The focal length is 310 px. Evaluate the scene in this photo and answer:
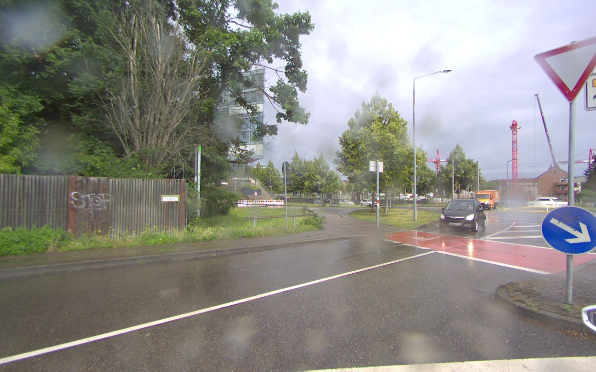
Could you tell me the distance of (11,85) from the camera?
10783mm

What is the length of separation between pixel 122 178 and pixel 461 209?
14594 mm

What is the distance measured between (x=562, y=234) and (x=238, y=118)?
1344cm

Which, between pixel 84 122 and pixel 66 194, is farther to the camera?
pixel 84 122

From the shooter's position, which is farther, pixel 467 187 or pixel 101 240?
pixel 467 187

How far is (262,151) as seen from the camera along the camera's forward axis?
67.3 meters

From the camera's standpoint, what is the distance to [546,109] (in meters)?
7.27

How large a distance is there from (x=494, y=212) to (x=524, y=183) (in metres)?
0.53

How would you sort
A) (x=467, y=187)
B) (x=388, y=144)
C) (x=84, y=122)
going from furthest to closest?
(x=467, y=187) > (x=388, y=144) > (x=84, y=122)

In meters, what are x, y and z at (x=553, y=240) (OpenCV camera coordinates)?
(3.29, 0.66, 3.98)

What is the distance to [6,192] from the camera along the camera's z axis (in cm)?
828

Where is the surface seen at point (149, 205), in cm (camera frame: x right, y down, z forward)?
(-506, 55, 1022)

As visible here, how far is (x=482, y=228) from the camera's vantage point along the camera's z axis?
4306 millimetres

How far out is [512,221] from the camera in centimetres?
420

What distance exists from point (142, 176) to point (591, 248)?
11.0 metres

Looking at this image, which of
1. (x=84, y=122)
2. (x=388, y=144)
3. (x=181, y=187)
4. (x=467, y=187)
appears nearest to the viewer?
(x=181, y=187)

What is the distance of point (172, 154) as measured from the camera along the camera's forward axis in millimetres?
13344

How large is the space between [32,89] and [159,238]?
25.2 feet

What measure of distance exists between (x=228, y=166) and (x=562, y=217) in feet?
45.4

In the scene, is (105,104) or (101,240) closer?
(101,240)

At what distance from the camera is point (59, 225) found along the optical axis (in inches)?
350

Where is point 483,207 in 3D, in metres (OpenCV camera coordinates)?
(2.63, 0.26, 4.39)

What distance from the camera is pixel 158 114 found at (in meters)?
11.0
